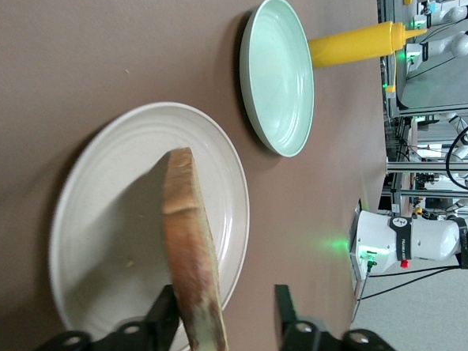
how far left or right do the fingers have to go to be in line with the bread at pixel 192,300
Left 0.012 meters.
